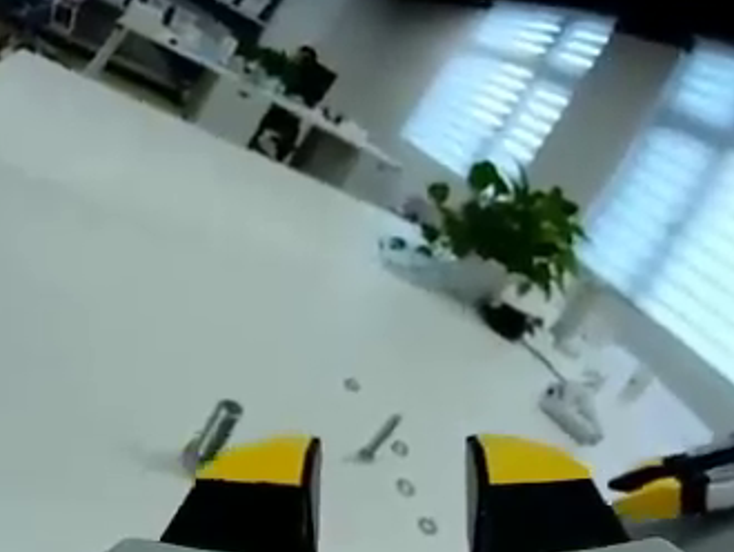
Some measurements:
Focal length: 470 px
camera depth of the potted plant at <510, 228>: 109 cm
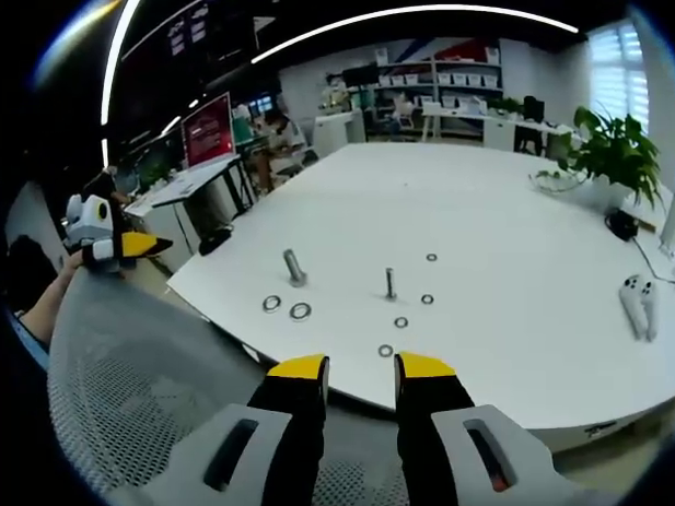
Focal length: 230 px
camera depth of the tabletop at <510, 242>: 38 cm
